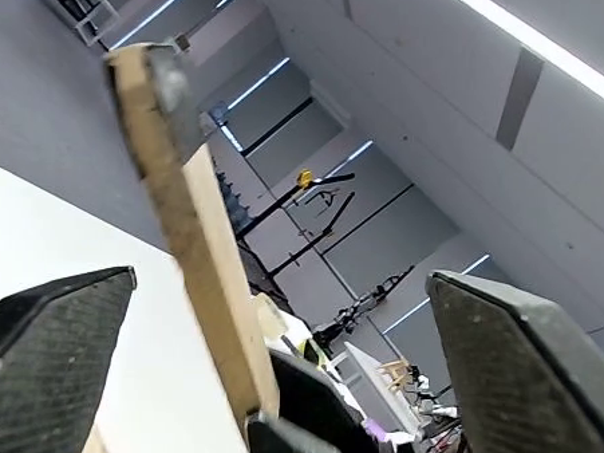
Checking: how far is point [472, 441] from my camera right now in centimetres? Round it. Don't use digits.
eight centimetres
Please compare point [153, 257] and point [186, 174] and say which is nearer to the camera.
point [186, 174]
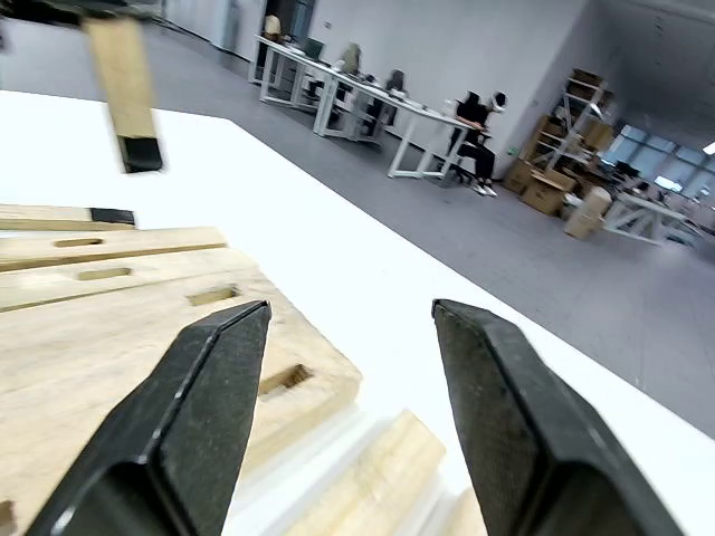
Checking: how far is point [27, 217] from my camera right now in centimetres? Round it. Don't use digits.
twenty-seven centimetres
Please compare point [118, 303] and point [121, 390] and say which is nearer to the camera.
point [121, 390]
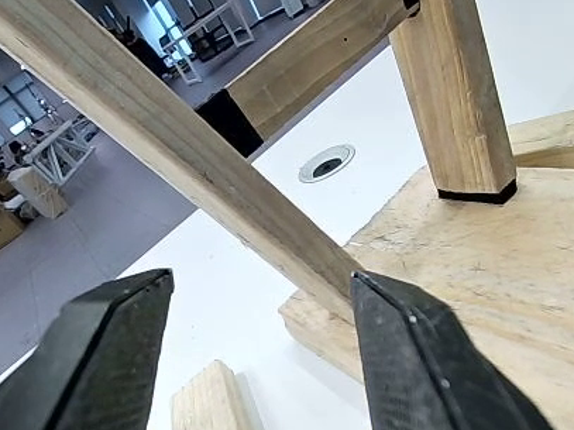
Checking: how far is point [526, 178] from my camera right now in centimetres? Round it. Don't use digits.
twenty-two centimetres
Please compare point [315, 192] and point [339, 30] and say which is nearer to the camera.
point [339, 30]
